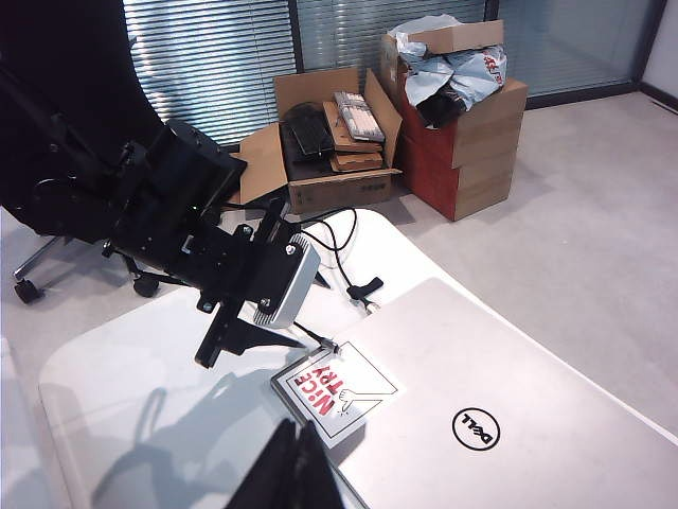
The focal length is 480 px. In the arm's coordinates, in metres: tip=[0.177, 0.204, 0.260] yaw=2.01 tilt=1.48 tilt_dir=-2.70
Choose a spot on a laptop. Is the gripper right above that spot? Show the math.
Laptop: pixel (483, 421)
Going straight down, the gripper lands: below the picture
Gap right in the picture ≈ 0.122 m
Gap up in the picture ≈ 0.199 m
Picture right, in the arm's axes = (cos(yaw), sin(yaw)) = (cos(2.01), sin(2.01)) = (-0.425, 0.905)
Picture up, in the arm's axes = (-sin(yaw), cos(yaw)) = (-0.905, -0.425)
Move = gap right × picture right + gap up × picture up = 0.122 × (-0.425, 0.905) + 0.199 × (-0.905, -0.425) = (-0.232, 0.026) m
Goal = tip + move = (0.177, 0.204) + (-0.232, 0.026) = (-0.055, 0.230) m
Length of the move = √((-0.232)² + 0.026²) = 0.233 m
Lined up (within 0.02 m)? 0.233 ≥ 0.02, so no
